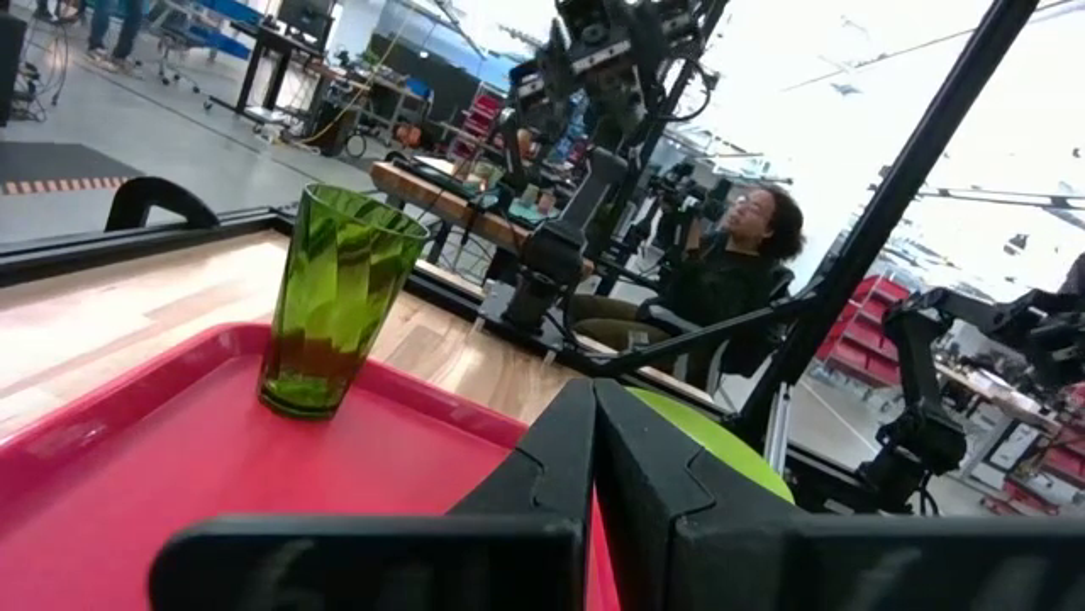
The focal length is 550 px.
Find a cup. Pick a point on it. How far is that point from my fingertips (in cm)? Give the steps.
Where the fingertips would meet: at (597, 406), depth ~ 11.0 cm
Cup: at (356, 243), depth ~ 36.4 cm
Forward = object depth - fingertip depth = 36.4 - 11.0 = 25.4 cm
Right of the fingertips ~ -13.6 cm
Down from the fingertips ~ -6.3 cm
Total distance = sqrt(forward**2 + right**2 + down**2) = sqrt(25.4**2 + (-13.6)**2 + (-6.3)**2) = 29.5 cm
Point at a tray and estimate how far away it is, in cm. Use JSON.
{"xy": [166, 452], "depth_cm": 31.9}
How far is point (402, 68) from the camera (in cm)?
537.0
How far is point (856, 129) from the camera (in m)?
4.881
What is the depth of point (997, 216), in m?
4.734
